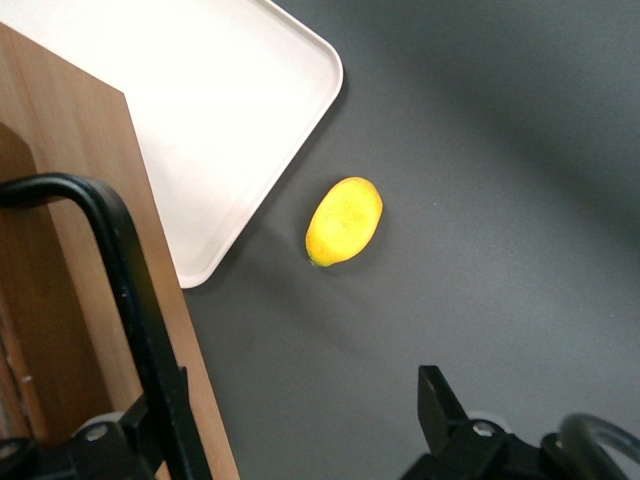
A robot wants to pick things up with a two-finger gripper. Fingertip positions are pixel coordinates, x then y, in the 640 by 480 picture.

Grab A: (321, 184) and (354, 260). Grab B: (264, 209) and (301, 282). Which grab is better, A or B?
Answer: A

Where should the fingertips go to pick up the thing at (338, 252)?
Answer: [[307, 204], [377, 243]]

